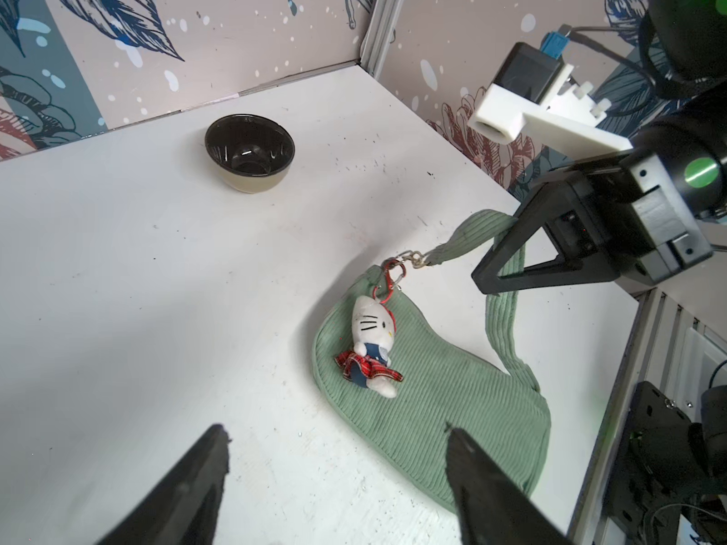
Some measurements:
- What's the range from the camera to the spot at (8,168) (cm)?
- 33 cm
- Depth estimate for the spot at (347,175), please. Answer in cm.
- 50 cm
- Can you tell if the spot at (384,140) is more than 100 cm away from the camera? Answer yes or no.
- no
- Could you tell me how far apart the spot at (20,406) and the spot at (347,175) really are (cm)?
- 45 cm
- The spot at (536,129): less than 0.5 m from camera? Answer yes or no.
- yes
